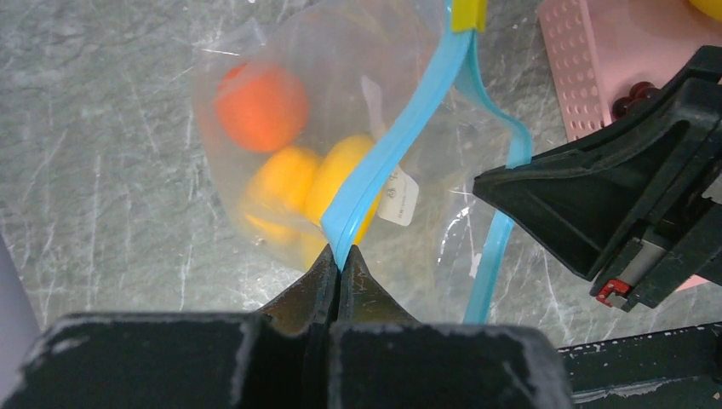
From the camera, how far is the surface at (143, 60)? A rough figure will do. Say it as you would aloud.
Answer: thirty-six centimetres
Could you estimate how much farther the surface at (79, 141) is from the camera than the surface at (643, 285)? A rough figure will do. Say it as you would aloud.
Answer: twenty-two centimetres
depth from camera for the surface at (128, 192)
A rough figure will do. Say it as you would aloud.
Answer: thirty-nine centimetres
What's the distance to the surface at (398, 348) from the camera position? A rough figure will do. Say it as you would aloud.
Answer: three centimetres
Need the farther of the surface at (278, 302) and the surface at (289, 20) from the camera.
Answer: the surface at (289, 20)
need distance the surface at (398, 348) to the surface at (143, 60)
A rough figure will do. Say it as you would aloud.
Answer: forty-three centimetres
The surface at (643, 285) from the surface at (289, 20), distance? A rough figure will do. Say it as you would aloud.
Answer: thirty-five centimetres
